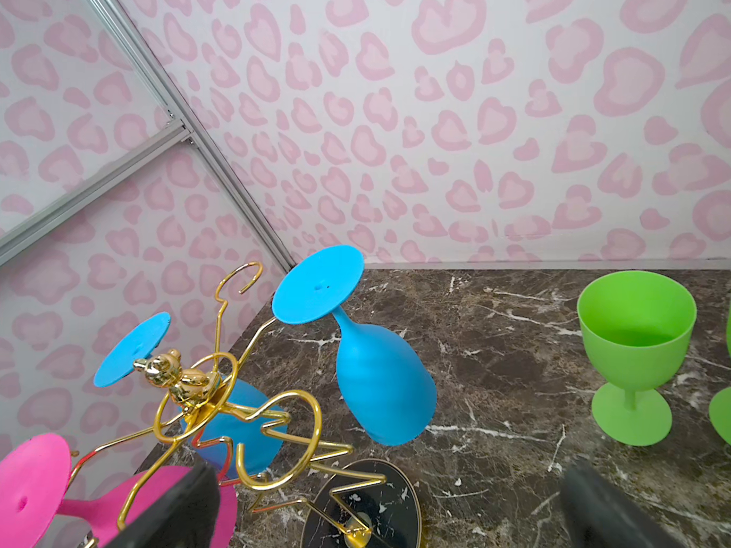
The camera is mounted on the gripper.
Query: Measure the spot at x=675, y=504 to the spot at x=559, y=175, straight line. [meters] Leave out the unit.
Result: 0.394
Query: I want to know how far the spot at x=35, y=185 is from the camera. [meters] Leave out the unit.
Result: 0.640
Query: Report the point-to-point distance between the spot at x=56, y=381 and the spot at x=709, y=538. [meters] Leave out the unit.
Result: 0.925
